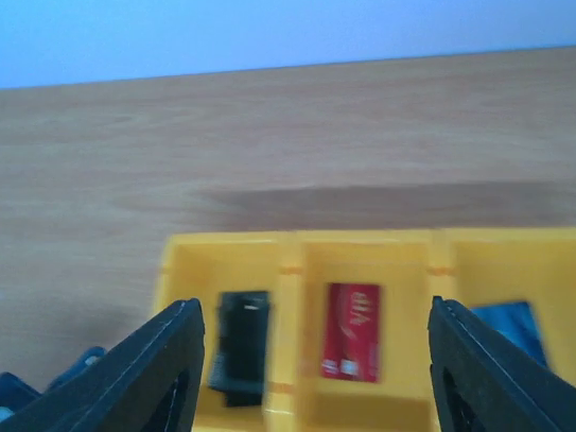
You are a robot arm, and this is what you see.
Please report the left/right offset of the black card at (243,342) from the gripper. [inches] Estimate: 2.8 in to the left.
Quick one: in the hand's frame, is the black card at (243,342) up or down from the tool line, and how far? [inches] You'd move 9.8 in down.
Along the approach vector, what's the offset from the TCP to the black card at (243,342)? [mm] Something like 219 mm.
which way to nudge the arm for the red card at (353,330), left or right Looks like right.
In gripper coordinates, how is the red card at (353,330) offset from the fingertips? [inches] Go 1.4 in to the right, 8.9 in down and 8.4 in forward.
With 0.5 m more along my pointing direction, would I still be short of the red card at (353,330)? nope
